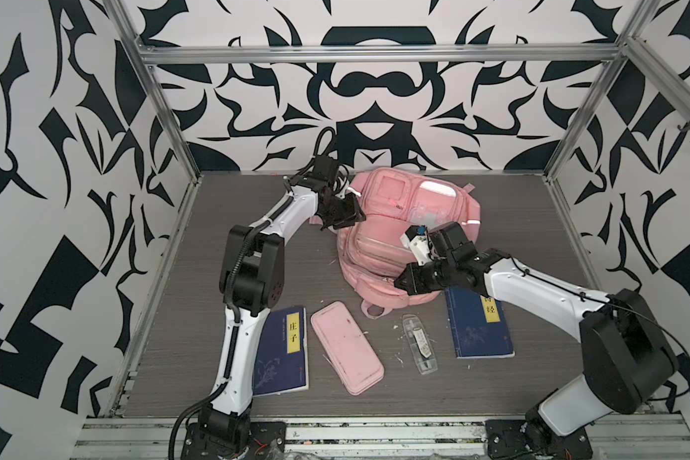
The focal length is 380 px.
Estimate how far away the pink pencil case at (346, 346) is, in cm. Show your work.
Actual size ≈ 20.7 cm
Edges: (323, 306), (370, 386)
Size in pixels = √((370 − 323)² + (386 − 306)²) = 93 px
Distance = focal length × actual size ÷ size in pixels = 380 × 20.7 ÷ 93 = 84.6 cm
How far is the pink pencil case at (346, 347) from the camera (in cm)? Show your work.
Actual size ≈ 9.4 cm
Edges: (328, 358), (365, 336)
Size in pixels = √((365 − 328)² + (358 − 336)²) = 43 px
Distance = focal length × actual size ÷ size in pixels = 380 × 9.4 ÷ 43 = 83.1 cm
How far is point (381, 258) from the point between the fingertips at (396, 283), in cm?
10.1
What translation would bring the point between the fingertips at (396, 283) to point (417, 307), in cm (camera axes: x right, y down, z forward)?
5.7, 6.8, 4.9
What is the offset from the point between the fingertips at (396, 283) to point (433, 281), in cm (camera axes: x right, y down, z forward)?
6.5, -2.5, -11.0
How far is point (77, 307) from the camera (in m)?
0.752
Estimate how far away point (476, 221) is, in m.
1.076
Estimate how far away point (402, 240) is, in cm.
85.0
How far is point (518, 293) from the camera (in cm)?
58.8
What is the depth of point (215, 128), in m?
1.148
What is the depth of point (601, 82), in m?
1.016
